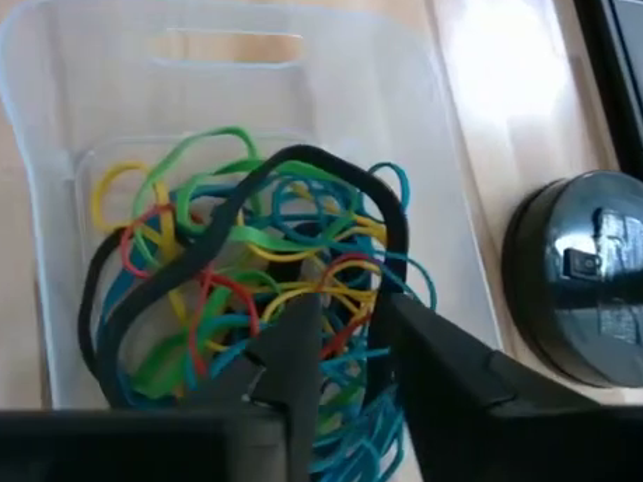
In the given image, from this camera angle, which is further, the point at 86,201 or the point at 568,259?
the point at 568,259

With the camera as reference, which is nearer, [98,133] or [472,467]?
[472,467]

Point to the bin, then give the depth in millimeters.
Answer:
(30, 157), 185 millimeters

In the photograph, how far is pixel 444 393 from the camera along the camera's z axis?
74 mm

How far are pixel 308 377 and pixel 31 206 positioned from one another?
16.3 cm

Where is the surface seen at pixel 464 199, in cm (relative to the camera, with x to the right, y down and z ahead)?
(8.3, -2.4, 26.5)

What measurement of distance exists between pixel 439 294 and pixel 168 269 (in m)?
0.147

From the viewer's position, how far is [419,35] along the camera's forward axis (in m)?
0.278

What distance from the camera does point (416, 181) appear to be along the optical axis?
0.837ft

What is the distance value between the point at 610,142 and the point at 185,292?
31.2 cm

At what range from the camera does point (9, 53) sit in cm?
19.0

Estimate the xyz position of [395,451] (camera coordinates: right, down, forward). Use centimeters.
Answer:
(3.5, 9.9, 21.4)

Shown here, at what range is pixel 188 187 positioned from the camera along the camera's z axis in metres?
0.166

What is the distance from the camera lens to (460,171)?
26.8cm

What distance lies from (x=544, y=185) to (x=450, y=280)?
0.332 feet

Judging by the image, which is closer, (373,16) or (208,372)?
(208,372)

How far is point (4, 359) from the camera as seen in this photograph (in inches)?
6.62

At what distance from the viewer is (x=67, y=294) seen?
180 mm
